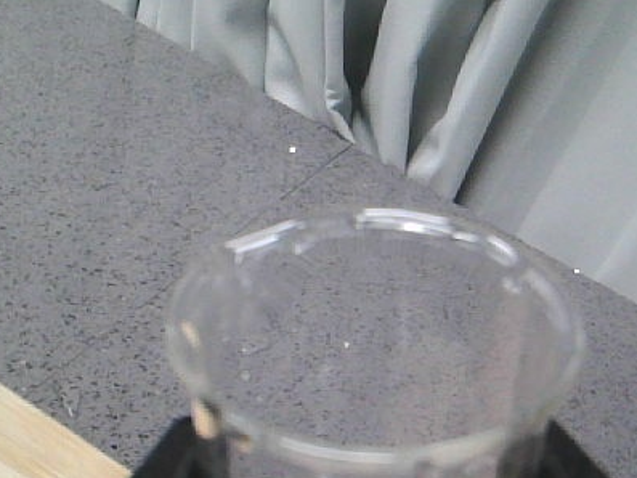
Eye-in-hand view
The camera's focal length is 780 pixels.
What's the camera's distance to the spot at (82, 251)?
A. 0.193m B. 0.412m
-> B
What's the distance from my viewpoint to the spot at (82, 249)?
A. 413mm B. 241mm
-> A
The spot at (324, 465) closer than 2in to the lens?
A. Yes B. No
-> B
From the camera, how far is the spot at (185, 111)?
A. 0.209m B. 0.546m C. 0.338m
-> B
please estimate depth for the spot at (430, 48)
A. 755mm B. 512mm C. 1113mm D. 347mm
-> B
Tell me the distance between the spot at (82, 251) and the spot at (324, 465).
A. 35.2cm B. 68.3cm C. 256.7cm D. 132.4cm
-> A
